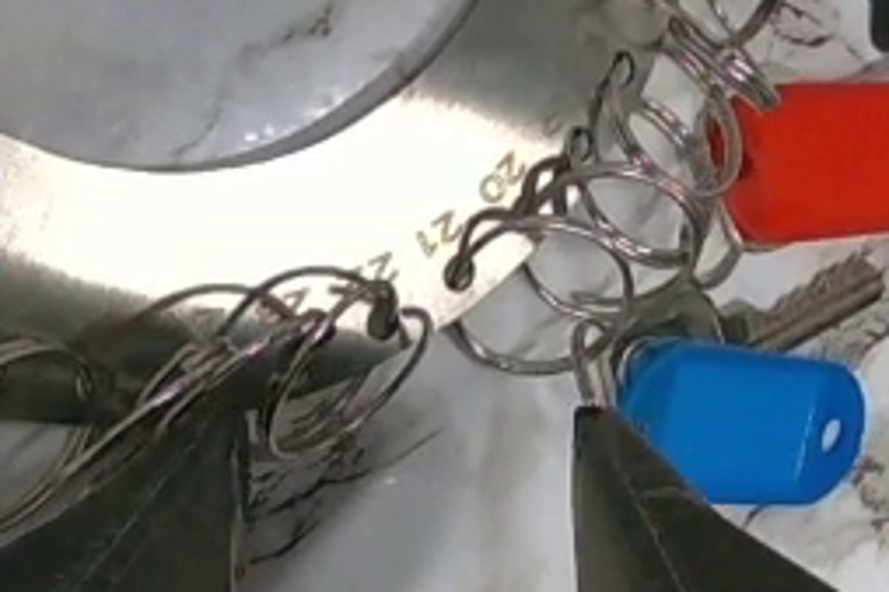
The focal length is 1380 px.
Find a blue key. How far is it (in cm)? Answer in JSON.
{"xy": [761, 429], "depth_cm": 18.9}
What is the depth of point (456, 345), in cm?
17.0
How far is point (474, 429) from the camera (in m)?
0.17
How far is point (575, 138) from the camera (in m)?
0.17
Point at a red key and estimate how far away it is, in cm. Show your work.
Position in the image: (855, 155)
Opposite edges: (844, 86), (851, 236)
Size in pixels = √((851 − 844)² + (236 − 86)²) = 150 px
Actual size ≈ 2.1 cm
Distance from the camera = focal length × actual size ÷ size in pixels = 1380 × 2.1 ÷ 150 = 19.3 cm
